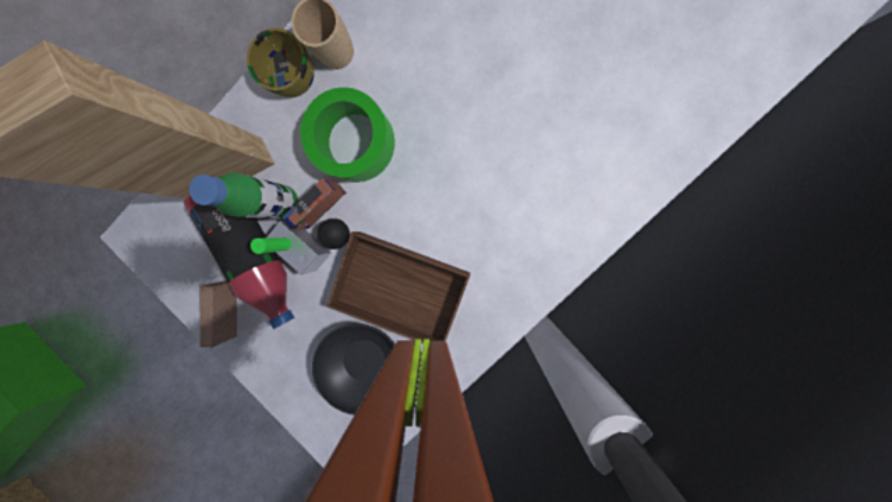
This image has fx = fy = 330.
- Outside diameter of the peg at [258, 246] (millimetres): 17 mm
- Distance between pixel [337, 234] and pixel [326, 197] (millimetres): 50 mm
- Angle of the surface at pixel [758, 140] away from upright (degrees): 0 degrees
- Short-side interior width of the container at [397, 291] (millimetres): 100 mm
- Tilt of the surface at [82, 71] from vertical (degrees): 0 degrees
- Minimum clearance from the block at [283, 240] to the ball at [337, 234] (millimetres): 7 mm
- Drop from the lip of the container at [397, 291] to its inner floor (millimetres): 32 mm
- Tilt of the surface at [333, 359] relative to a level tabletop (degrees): 34 degrees
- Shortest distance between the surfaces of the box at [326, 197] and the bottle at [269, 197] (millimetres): 10 mm
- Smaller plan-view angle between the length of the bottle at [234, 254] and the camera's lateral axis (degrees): 61 degrees
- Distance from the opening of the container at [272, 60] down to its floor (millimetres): 33 mm
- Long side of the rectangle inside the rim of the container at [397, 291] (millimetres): 158 mm
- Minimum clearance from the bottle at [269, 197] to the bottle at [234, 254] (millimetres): 7 mm
